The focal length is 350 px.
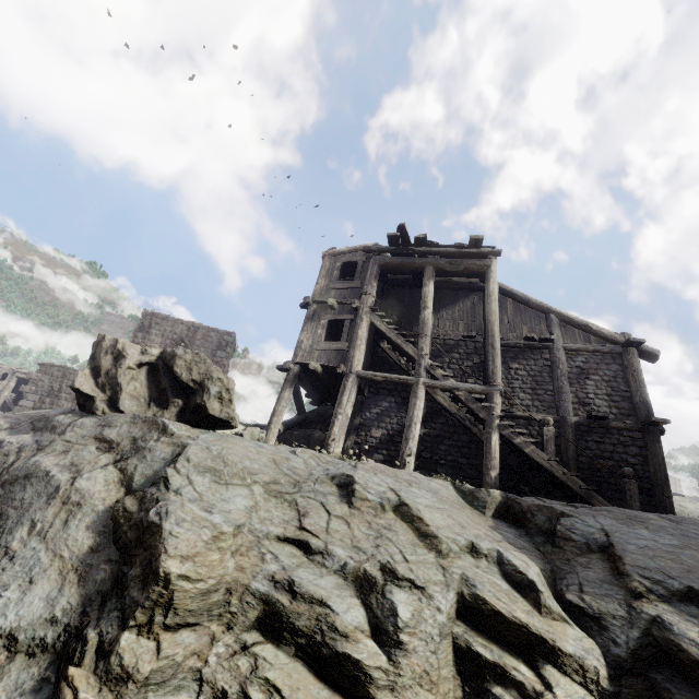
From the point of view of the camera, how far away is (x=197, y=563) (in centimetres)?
442

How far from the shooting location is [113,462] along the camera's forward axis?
6.44 metres

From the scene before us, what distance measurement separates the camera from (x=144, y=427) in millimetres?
6934

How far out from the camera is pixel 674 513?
10.4 m

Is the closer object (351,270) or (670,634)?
(670,634)

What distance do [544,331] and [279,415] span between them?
10.7m

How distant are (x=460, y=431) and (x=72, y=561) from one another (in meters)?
11.0

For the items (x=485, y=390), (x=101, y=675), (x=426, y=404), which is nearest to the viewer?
(x=101, y=675)

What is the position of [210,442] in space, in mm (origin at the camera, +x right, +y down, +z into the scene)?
(-2660, 1784, 6676)

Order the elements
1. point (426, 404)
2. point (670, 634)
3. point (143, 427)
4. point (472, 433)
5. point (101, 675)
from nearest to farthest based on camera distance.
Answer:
1. point (101, 675)
2. point (670, 634)
3. point (143, 427)
4. point (472, 433)
5. point (426, 404)

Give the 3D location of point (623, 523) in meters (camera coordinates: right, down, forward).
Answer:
(5.42, 3.45, 6.93)

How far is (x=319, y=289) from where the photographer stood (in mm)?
14273

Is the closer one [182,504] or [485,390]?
[182,504]

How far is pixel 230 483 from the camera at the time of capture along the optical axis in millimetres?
5785

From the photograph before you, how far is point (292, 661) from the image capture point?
4.45 m

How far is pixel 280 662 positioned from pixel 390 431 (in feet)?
30.0

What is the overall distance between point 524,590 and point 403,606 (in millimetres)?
2128

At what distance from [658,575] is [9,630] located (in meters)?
9.16

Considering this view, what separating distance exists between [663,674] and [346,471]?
5.27 meters

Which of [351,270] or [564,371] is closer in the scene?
[564,371]

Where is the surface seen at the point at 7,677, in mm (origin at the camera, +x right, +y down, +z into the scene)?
(-4026, 3859, 4109)

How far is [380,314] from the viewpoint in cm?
1295

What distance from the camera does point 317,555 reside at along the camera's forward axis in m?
5.34
